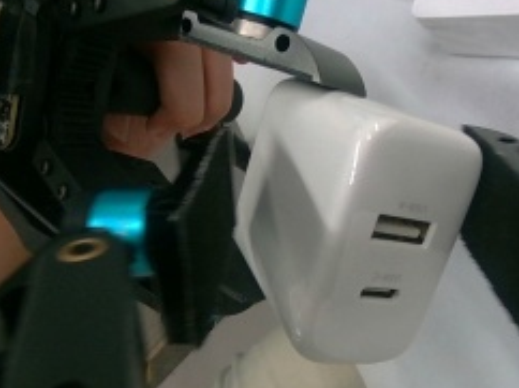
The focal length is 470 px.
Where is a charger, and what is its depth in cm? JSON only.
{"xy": [361, 181], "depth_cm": 8.4}
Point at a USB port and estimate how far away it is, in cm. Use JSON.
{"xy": [395, 228], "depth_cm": 9.1}
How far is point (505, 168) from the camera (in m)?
0.08
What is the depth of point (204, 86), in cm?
19.2
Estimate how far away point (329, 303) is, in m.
0.09
